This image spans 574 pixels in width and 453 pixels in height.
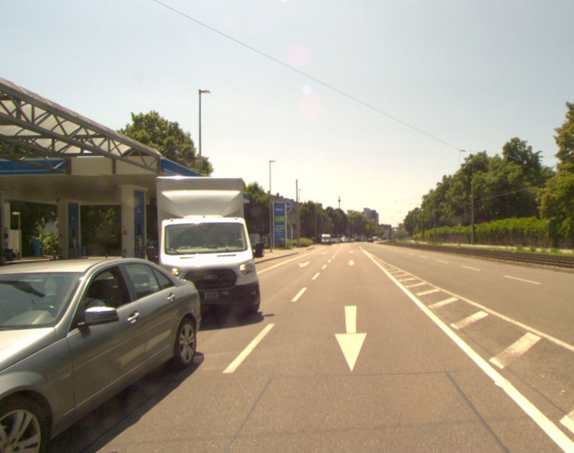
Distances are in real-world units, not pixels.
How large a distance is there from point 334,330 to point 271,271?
50.6 feet

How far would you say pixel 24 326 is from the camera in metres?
4.52

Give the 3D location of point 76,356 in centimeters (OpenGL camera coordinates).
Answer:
(-161, -103, -362)

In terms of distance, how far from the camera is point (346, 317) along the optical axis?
29.4 ft

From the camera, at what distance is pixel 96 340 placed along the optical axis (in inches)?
143

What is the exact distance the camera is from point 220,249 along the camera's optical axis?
10.4 meters

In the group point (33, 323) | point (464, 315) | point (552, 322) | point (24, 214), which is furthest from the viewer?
point (24, 214)

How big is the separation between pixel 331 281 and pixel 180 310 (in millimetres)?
11387

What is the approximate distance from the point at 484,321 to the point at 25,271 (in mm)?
25086

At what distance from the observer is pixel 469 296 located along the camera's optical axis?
10.8 m

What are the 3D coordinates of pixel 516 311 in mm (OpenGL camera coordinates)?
(4906, -1811, -8508)

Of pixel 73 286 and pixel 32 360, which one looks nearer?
pixel 32 360

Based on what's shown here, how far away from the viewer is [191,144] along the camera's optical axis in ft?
182

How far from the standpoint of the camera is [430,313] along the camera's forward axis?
8.69 metres

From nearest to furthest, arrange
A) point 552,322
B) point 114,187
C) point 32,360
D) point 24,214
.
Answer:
point 32,360 < point 552,322 < point 114,187 < point 24,214

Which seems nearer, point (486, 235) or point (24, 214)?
point (24, 214)

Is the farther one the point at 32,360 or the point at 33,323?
the point at 33,323

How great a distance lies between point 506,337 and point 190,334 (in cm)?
480

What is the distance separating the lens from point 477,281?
14.3 meters

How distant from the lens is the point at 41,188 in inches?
1106

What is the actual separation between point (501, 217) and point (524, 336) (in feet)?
215

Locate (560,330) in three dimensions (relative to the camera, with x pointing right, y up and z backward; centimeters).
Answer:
(473, -178, -680)

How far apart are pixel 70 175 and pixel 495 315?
20.9 meters
